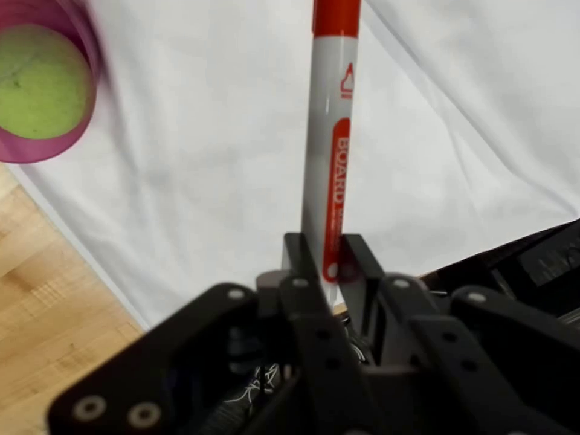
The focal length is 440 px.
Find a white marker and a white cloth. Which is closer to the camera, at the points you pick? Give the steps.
White marker: pixel (328, 132), depth ≈ 14.8 cm
White cloth: pixel (198, 182), depth ≈ 33.4 cm
Depths: 14.8 < 33.4
Closer: white marker
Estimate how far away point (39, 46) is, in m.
0.245
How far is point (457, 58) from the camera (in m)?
0.275
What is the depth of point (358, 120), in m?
0.303
